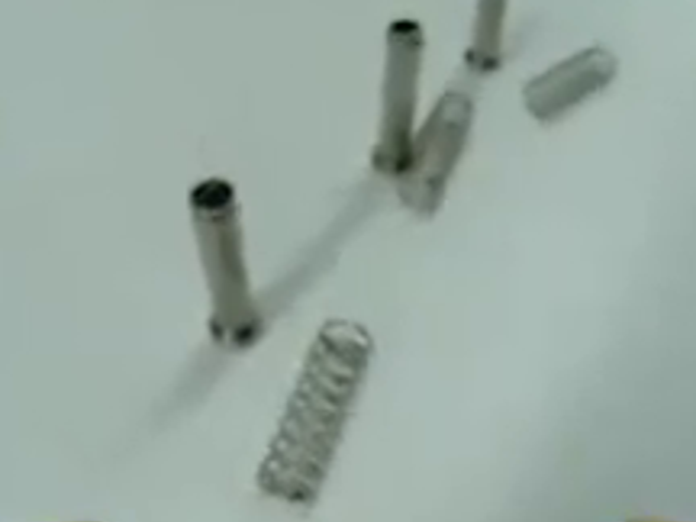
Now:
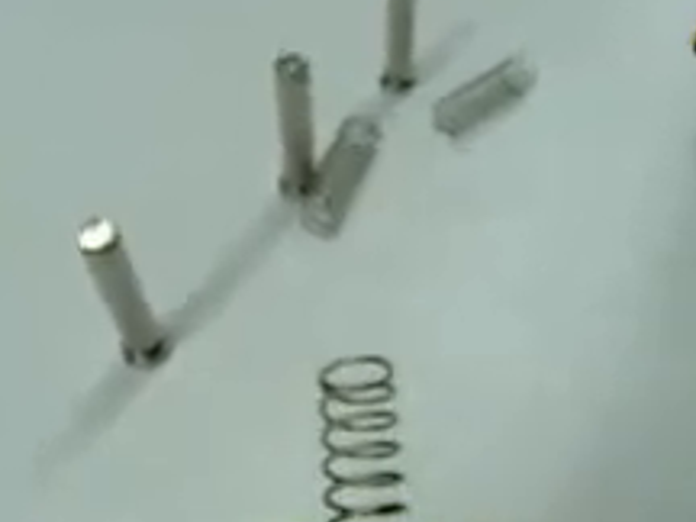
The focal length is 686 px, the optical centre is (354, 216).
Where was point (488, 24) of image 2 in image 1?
[560, 12]
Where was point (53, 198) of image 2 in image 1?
[119, 161]
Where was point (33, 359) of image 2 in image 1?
[106, 335]
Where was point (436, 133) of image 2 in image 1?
[527, 115]
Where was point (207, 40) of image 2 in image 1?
[278, 6]
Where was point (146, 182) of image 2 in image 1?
[224, 148]
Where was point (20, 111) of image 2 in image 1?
[77, 69]
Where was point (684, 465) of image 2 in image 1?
out of view
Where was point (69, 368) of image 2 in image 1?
[148, 347]
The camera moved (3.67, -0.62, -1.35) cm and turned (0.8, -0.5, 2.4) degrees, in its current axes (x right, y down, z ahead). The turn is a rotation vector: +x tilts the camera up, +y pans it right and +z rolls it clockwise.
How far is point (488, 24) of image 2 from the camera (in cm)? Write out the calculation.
Match in image 1: (560, 12)
Lens distortion: too large to triangulate
Depth ≈ 35.1 cm
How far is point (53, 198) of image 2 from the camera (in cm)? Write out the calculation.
Match in image 1: (119, 161)
Lens distortion: too large to triangulate
Depth ≈ 26.4 cm
